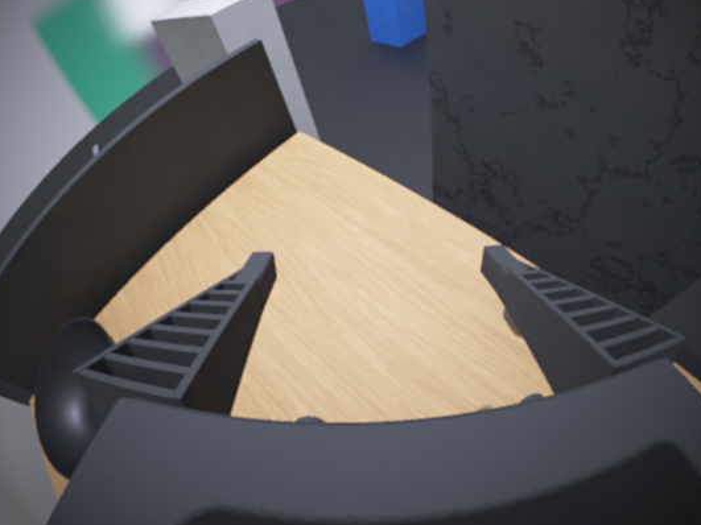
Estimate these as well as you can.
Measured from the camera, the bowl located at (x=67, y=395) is 0.282 m away.
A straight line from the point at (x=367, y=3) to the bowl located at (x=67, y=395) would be 2.722 m long.
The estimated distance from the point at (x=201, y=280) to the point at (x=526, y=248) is 0.794 m.
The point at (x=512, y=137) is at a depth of 0.567 m.
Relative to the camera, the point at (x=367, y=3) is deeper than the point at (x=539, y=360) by 1.808 m.
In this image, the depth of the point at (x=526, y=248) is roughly 0.796 m.
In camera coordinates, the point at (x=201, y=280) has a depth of 0.351 m.
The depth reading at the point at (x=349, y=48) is 2.206 m.
